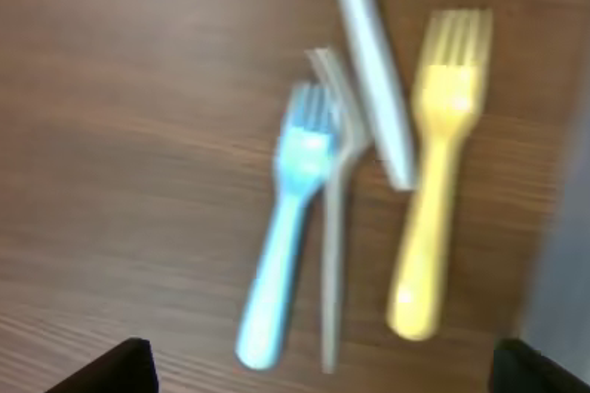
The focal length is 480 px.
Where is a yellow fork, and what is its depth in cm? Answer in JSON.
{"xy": [432, 184], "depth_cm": 22.9}
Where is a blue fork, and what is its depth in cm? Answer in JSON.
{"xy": [279, 242], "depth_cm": 24.6}
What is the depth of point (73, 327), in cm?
28.7
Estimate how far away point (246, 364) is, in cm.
26.9
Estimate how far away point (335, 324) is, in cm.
25.9
